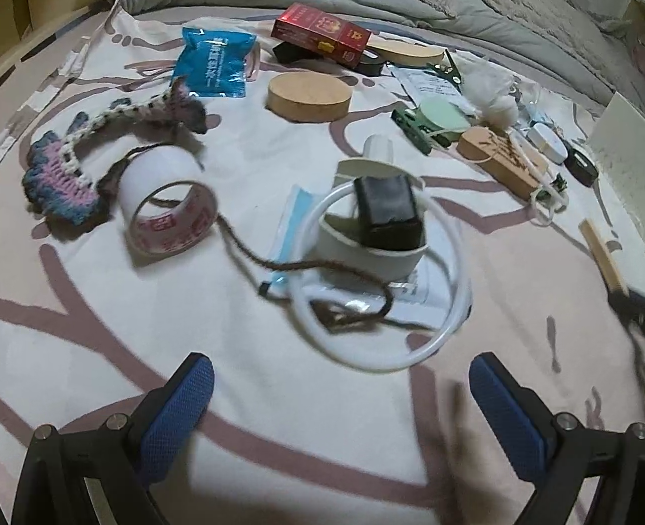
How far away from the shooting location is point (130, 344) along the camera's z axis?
10.7cm

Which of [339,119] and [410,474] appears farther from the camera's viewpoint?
[339,119]

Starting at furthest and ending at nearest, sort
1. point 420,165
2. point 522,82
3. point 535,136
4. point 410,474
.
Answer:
point 522,82
point 535,136
point 420,165
point 410,474

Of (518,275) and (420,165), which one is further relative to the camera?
(420,165)

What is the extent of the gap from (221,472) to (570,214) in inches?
11.96

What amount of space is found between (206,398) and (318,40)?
0.946 ft

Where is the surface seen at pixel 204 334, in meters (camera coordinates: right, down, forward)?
(-0.049, 0.029, 0.117)

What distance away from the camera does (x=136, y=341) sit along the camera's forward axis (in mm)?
108

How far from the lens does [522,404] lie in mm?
69

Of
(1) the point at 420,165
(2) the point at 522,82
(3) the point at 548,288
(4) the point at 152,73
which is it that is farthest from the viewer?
(2) the point at 522,82

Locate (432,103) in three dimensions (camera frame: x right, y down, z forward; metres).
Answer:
(0.097, -0.143, 0.237)

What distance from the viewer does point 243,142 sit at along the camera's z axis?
0.19 metres

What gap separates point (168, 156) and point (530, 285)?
0.668 feet

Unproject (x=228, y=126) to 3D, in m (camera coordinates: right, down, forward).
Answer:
(-0.067, -0.096, 0.196)

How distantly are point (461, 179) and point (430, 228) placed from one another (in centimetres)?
6.8

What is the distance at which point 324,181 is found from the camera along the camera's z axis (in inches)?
6.95

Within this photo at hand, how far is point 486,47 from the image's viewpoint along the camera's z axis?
1.782 ft

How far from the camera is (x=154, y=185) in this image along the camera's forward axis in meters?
0.11

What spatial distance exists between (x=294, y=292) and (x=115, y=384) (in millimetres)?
86

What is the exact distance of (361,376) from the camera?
0.12 metres

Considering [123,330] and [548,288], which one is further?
[548,288]

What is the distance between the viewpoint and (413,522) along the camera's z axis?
84 millimetres

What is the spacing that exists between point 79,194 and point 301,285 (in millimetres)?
136
